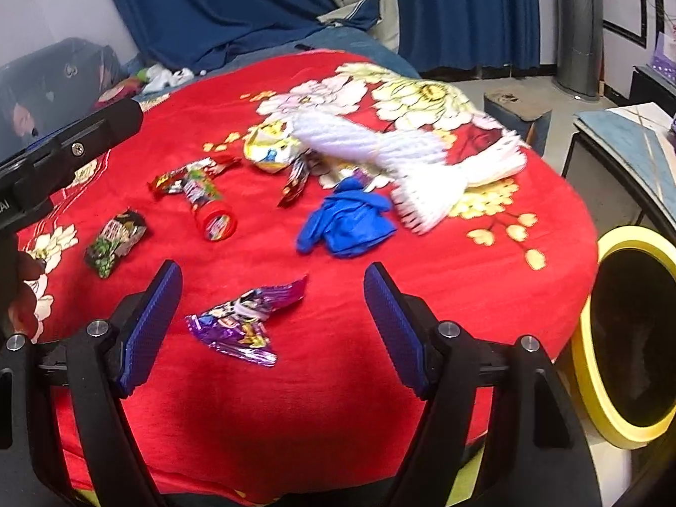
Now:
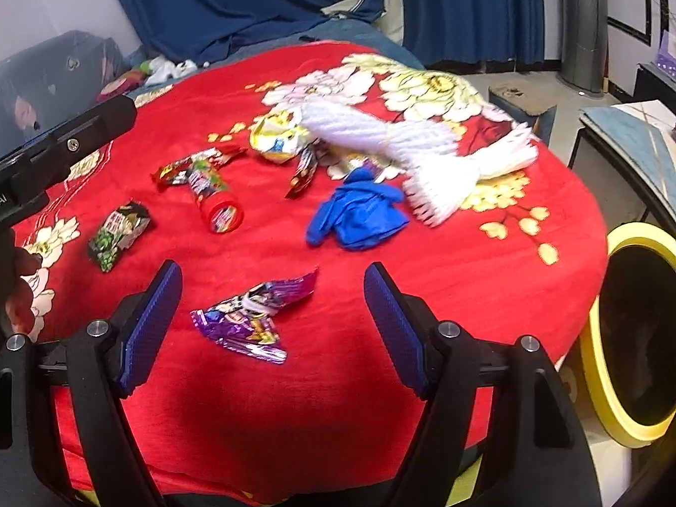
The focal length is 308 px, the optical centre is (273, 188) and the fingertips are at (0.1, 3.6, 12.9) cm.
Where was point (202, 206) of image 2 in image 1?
[197, 214]
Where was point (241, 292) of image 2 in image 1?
[234, 297]
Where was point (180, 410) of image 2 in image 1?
[176, 411]
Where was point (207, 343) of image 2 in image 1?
[201, 346]
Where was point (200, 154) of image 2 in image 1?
[195, 164]
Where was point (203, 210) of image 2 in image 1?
[197, 218]
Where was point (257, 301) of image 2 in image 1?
[248, 306]
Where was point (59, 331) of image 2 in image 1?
[58, 334]
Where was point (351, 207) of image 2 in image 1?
[339, 216]
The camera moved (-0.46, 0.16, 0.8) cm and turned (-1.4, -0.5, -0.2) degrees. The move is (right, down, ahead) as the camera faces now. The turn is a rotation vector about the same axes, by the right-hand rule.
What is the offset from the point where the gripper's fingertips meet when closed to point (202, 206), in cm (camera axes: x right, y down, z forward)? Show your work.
In image 1: (197, 214)
Lens distortion: small
Corrected for the turn = (197, 214) rotated by (1.4, 0.5, 0.2) degrees = (200, 206)
Disparity in x = 200 - 202 = -2 px, too small to triangulate
Depth by eye ≈ 26.5 cm
Right of the camera = (x - centre x) × depth / focal length = (202 - 273) × 26.5 / 308 = -6.1 cm
Down from the camera = (y - centre y) × depth / focal length = (206 - 188) × 26.5 / 308 = 1.5 cm
From the fingertips = (right, down, depth) - fingertips = (-6.1, 1.5, 26.5) - (0.1, 3.6, 12.9) = (-6.2, -2.1, 13.6) cm
Would closing now pinch that exact spot? no
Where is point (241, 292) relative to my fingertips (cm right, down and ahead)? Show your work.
In image 1: (234, 297)
Lens distortion: small
Corrected for the turn = (234, 297) rotated by (1.4, 0.5, 0.2) degrees = (237, 288)
Disparity in x = 237 - 241 = -4 px, too small to triangulate
Depth by eye ≈ 20.3 cm
Right of the camera ≈ -2.2 cm
Down from the camera ≈ 7.1 cm
From the fingertips = (right, down, depth) - fingertips = (-2.2, 7.1, 20.3) - (0.1, 3.6, 12.9) = (-2.3, 3.5, 7.4) cm
Would closing now pinch that exact spot? no
